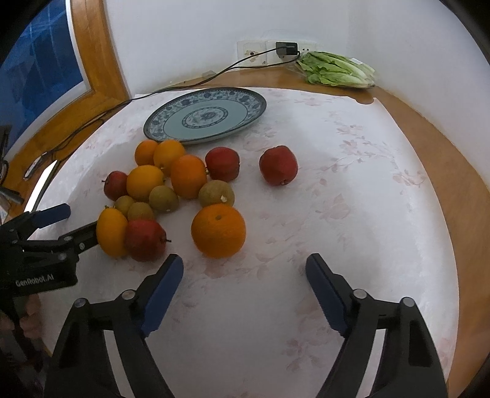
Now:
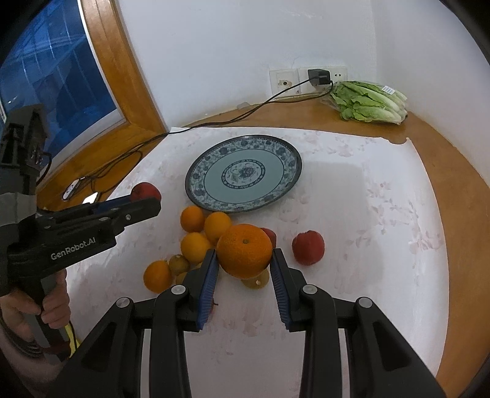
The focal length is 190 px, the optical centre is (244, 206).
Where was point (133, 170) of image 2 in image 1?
[94, 133]
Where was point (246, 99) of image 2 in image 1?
[212, 68]
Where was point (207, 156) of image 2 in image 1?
[169, 106]
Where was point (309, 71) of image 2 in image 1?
[277, 43]
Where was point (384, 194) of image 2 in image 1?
[356, 133]
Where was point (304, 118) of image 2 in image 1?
[269, 80]
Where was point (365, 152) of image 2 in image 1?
[331, 104]
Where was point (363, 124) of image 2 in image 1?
[329, 87]
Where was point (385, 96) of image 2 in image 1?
[353, 65]
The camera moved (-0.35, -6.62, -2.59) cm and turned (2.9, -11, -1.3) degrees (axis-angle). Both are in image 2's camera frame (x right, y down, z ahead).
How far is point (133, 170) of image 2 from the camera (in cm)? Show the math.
In image 1: (94, 133)
Lens distortion: too large to triangulate
Estimated depth ~ 39.0 cm
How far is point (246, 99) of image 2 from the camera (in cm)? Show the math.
In image 1: (212, 68)
Lens distortion: too large to triangulate
Estimated depth ~ 48.2 cm
